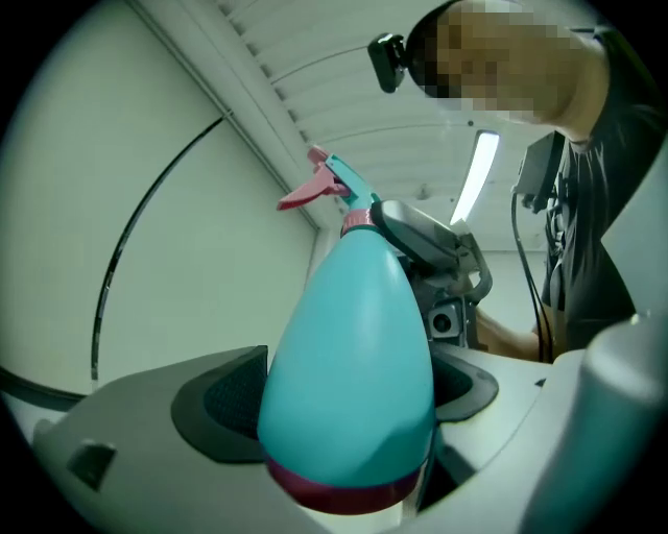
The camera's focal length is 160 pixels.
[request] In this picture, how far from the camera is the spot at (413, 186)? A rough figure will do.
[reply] About 180 cm.
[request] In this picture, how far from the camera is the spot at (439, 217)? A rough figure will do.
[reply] About 220 cm.
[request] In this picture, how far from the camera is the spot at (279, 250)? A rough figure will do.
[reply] About 162 cm.
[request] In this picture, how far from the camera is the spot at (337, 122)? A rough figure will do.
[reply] About 123 cm.
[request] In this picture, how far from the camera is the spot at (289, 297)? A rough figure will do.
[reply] About 176 cm.
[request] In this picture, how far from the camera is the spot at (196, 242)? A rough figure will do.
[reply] About 82 cm.
